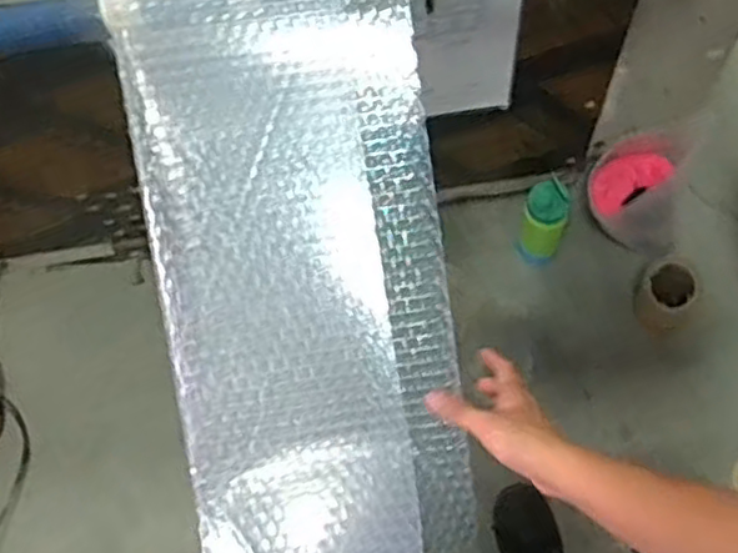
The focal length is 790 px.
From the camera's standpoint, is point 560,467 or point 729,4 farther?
point 729,4

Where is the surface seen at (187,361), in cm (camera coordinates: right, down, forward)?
(-13.4, 6.4, 65.1)

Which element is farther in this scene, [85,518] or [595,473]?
[85,518]

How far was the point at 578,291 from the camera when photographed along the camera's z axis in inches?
53.31

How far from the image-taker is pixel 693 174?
1.389 meters

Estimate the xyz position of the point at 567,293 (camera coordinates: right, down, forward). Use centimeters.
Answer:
(35.4, 3.0, 135.5)

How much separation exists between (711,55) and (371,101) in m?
0.628

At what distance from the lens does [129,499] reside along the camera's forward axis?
1.369 metres

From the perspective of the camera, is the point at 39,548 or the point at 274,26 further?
the point at 39,548

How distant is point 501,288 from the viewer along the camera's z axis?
4.543 ft

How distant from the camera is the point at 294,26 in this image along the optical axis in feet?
2.040

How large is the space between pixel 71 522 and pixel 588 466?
1.046m

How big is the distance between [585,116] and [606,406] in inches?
20.29

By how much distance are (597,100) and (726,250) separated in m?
0.450

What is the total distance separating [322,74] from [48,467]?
100.9cm

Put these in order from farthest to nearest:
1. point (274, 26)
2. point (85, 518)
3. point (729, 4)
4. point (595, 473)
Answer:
point (85, 518) > point (729, 4) > point (274, 26) > point (595, 473)

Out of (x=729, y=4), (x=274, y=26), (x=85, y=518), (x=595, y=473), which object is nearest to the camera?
(x=595, y=473)

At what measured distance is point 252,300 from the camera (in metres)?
0.642

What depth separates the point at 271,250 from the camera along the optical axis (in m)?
0.633

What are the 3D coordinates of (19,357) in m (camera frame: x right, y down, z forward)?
(-0.563, 0.128, 1.439)

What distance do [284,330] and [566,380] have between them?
81.7 centimetres

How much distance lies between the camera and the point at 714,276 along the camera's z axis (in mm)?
1312

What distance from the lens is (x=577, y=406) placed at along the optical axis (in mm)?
1338
